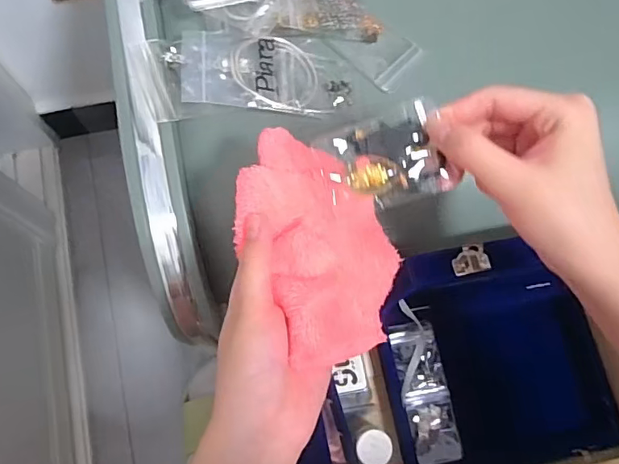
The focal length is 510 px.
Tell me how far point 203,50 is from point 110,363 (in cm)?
56.2

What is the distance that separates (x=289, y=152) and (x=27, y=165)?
0.712 m

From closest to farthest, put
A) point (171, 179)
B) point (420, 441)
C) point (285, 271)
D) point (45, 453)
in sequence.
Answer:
point (285, 271), point (171, 179), point (420, 441), point (45, 453)

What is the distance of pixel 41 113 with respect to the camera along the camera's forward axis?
0.787 metres

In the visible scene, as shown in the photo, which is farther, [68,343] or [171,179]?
[68,343]

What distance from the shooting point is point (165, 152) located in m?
0.340

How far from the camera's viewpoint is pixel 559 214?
24.0 cm

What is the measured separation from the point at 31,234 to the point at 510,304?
0.636 meters

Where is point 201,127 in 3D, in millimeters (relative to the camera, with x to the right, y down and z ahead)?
(-77, -75, 369)

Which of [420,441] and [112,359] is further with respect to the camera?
[112,359]

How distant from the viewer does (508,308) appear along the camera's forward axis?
565 mm

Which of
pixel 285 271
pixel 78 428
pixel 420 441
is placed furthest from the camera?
pixel 78 428

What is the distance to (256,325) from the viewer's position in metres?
0.258

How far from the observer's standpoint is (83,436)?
727mm

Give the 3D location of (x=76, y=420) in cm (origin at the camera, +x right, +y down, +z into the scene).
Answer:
(-33.0, 26.6, 72.5)

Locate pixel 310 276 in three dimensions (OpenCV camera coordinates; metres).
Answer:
(0.001, 0.024, 0.275)

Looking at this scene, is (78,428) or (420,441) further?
(78,428)

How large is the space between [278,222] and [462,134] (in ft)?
0.341

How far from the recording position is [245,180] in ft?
0.917

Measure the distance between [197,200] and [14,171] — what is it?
2.033ft

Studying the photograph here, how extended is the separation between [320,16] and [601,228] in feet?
0.825

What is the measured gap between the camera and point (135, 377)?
778mm

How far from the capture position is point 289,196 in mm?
280
